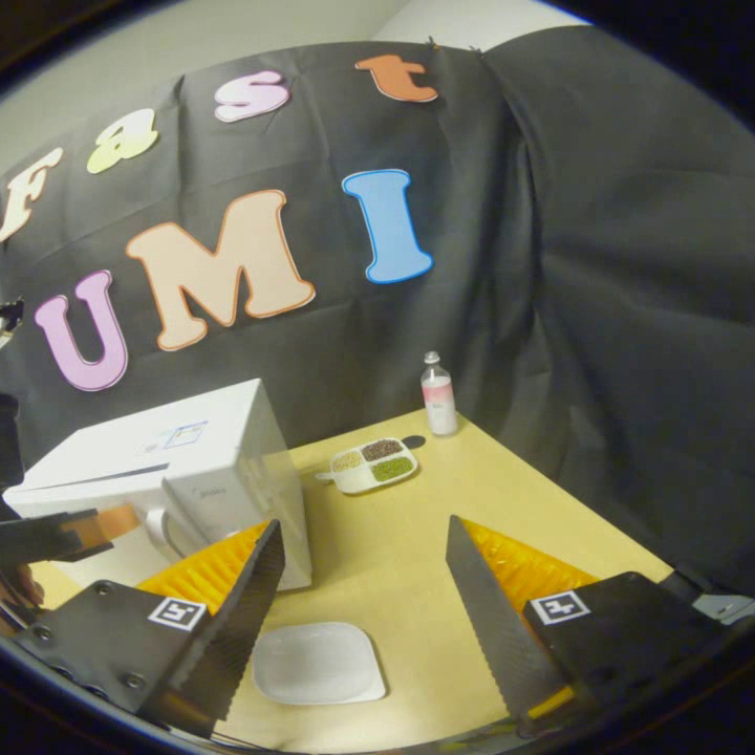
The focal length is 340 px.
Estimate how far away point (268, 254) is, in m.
0.611
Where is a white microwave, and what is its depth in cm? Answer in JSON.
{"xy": [186, 459], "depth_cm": 29.3}
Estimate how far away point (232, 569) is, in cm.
9.5
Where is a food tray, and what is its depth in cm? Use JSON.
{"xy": [372, 465], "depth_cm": 62.0}
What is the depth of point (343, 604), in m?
0.336
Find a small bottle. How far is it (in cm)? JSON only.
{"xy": [437, 384], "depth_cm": 62.1}
